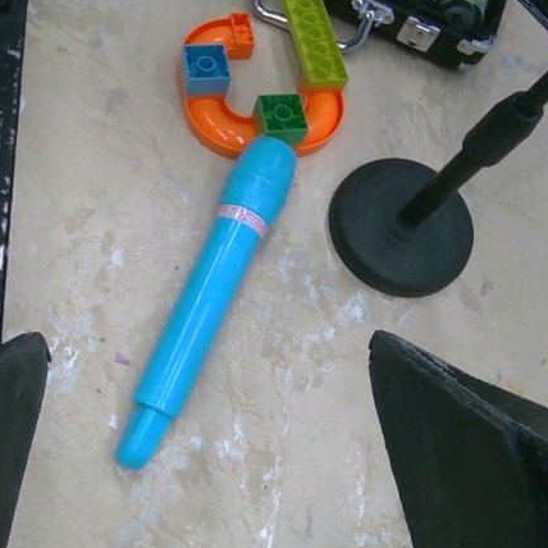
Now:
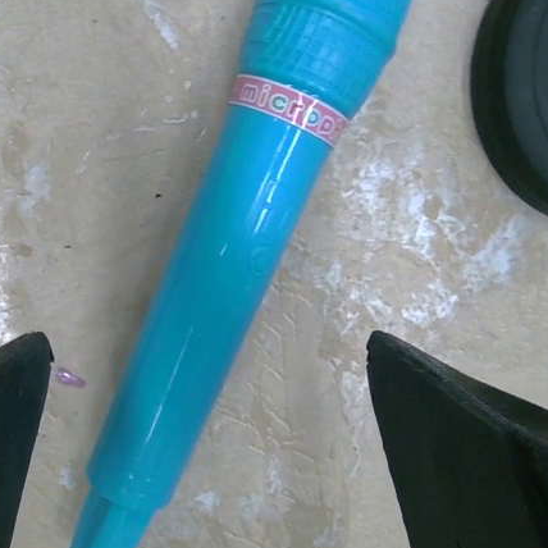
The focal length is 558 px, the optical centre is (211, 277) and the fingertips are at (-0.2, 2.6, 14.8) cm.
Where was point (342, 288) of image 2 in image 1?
[272, 320]
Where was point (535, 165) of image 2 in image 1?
[362, 259]
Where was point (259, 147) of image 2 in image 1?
[227, 231]
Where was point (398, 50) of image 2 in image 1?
[289, 205]
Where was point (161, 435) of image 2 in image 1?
[177, 365]
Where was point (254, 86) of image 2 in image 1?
[225, 208]
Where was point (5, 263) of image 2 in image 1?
[95, 295]
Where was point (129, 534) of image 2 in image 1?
[156, 428]
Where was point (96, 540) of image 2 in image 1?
[135, 433]
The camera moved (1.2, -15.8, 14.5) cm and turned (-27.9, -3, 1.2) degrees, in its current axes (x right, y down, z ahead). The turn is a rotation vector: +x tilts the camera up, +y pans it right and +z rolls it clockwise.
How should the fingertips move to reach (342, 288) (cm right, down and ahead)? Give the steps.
Match in image 1: (272, 320)
Lens distortion: small
With the camera's turn undone = (272, 320) rotated by (27.9, 3, -1.2) degrees = (307, 32)
Parallax in y = 32 - 288 = -256 px
Pixels from centre = 32 - 277 = -245 px
Depth = (focal length * move down - pixels from centre * move ahead) / parallax = (558 * (-15.8) - (-245) * 14.5) / (-256) = (-8816.4 - (-3552.5)) / (-256) = -5263.9 / (-256) = 20.6 cm
Right of the camera = (x - centre x) * depth / focal length = (342 - 211) * 20.6 / 558 = 4.8 cm
Down from the camera = (y - centre y) * depth / focal length = (288 - 277) * 20.6 / 558 = 0.4 cm
Offset = (right, down, depth) - fingertips = (4.8, 0.4, 20.6) - (-0.2, 2.6, 14.8) = (5.0, -2.2, 5.8) cm
Between the fingers? no
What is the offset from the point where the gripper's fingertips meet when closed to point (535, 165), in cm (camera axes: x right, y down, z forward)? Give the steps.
Match in image 1: (362, 259)
Lens distortion: small
With the camera's turn undone = (362, 259) rotated by (27.9, 3, -1.2) degrees = (417, -50)
Parallax in y = -50 - 165 = -215 px
Pixels from centre = -50 - 277 = -327 px
Depth = (focal length * move down - pixels from centre * move ahead) / parallax = (558 * (-15.8) - (-327) * 14.5) / (-215) = (-8816.4 - (-4741.5)) / (-215) = -4074.9 / (-215) = 19.0 cm
Right of the camera ≈ 11.2 cm
Down from the camera ≈ -3.9 cm
Offset = (right, down, depth) - fingertips = (11.2, -3.9, 19.0) - (-0.2, 2.6, 14.8) = (11.4, -6.5, 4.2) cm
Between the fingers? no
